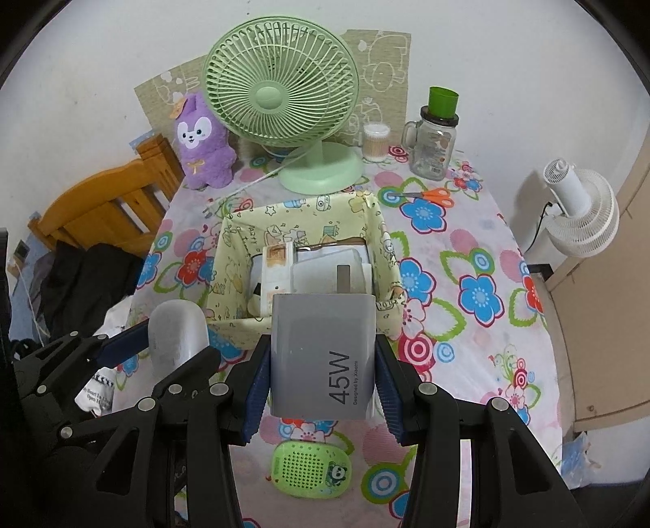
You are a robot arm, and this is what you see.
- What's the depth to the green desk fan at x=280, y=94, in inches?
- That's 9.6in.
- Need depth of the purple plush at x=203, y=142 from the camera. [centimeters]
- Around 41.1cm.
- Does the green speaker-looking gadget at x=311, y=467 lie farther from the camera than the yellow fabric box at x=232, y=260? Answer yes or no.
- No.
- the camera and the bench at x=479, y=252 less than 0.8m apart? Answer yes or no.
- Yes.
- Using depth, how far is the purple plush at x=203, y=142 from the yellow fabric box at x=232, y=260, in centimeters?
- About 30.4cm.
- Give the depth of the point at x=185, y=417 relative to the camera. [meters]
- Roughly 0.065m.
